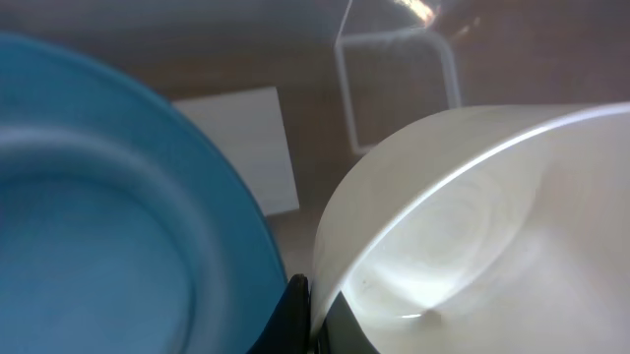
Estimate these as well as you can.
| direct distance pixel [417, 14]–pixel [88, 333] (centimetres) | 26 |
| range pixel [211, 220] to pixel [111, 48] (centimetres) | 12 |
| direct distance pixel [162, 19]–pixel [395, 330] (centimetres) | 20 |
| depth to pixel [395, 330] (centimetres) | 13 |
| pixel [39, 102] distance to camera (centimetres) | 12 |
| foreground pick, pixel [211, 220] vs pixel [417, 14] | pixel [211, 220] |
| camera-to-pixel [162, 19] distance (centimetres) | 18 |
